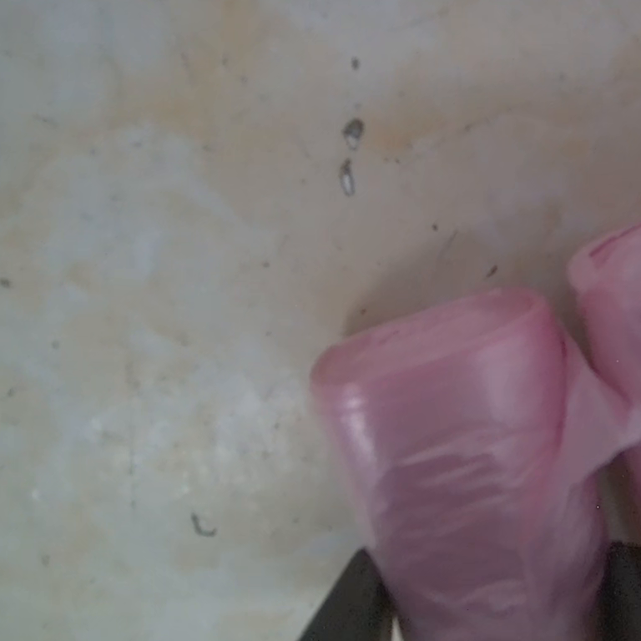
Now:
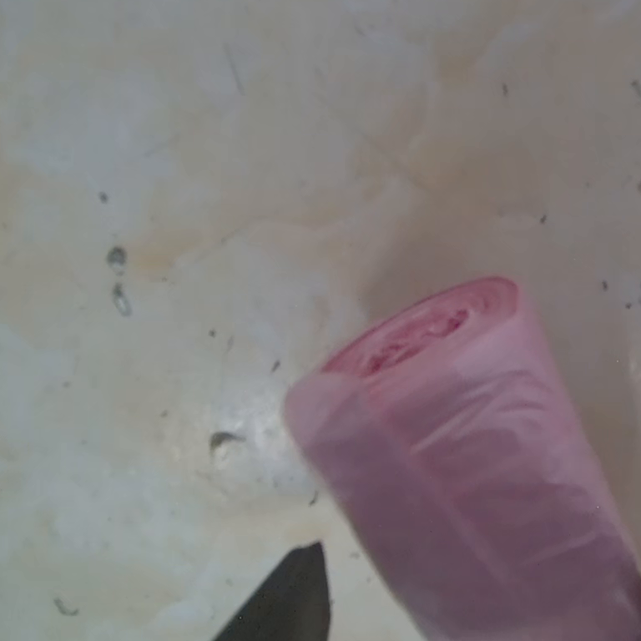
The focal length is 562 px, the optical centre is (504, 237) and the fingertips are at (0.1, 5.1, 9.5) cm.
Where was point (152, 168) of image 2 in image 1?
[412, 39]
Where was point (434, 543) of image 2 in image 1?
out of view
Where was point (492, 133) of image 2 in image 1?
out of view
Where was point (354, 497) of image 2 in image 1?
out of view
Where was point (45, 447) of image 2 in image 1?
[225, 334]
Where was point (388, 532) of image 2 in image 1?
out of view
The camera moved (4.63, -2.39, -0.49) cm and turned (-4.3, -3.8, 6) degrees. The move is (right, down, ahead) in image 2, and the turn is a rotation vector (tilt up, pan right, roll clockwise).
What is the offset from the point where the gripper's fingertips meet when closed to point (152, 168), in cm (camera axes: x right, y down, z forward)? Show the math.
In image 1: (412, 39)
Lens distortion: small
Corrected for the turn = (412, 39) rotated by (4.3, 3.8, -6) degrees = (425, 2)
Shift in x = 425 - 152 = 273 px
Pixels from centre = 425 - 504 = -79 px
Depth = (focal length * move right - pixels from centre * move ahead) / shift = (562 * 4.63 - (-79) * (-0.49)) / 273 = (2602.06 - 38.71) / 273 = 2563.35 / 273 = 9.4 cm
Right of the camera = (x - centre x) * depth / focal length = (152 - 504) * 9.4 / 562 = -5.9 cm
Down from the camera = (y - centre y) * depth / focal length = (168 - 237) * 9.4 / 562 = -1.2 cm
Offset = (right, down, depth) - fingertips = (-5.9, -1.2, 9.4) - (0.1, 5.1, 9.5) = (-6.0, -6.3, -0.1) cm
Would closing now pinch that exact spot? no
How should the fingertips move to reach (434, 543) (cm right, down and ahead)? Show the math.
In image 1: out of view, so can't triangulate
Depth ≈ 7.8 cm
Right of the camera ≈ -1.0 cm
Down from the camera ≈ 3.9 cm
Offset = (right, down, depth) - fingertips = (-1.0, 3.9, 7.8) - (0.1, 5.1, 9.5) = (-1.1, -1.2, -1.7) cm
Would closing now pinch that exact spot? maybe
